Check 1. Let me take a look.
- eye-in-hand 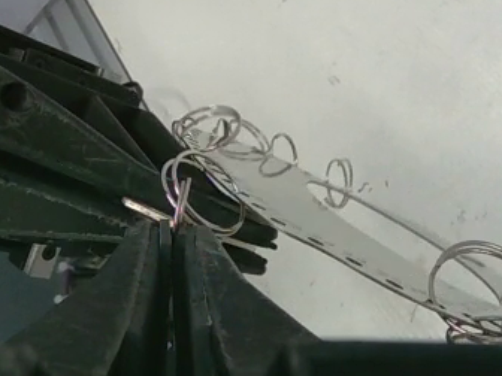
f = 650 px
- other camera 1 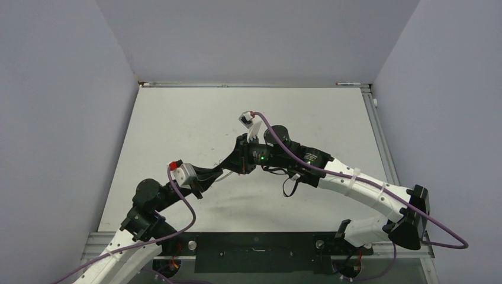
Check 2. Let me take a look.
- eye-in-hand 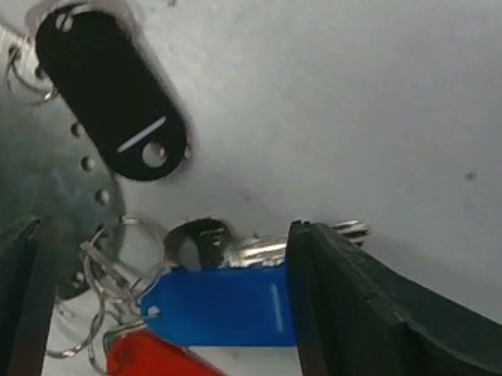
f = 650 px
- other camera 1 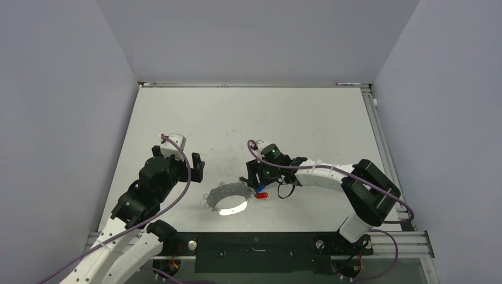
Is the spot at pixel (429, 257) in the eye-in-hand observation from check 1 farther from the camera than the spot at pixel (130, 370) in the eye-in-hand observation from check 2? Yep
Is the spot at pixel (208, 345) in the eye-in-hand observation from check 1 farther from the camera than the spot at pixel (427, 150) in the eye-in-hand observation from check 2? Nope
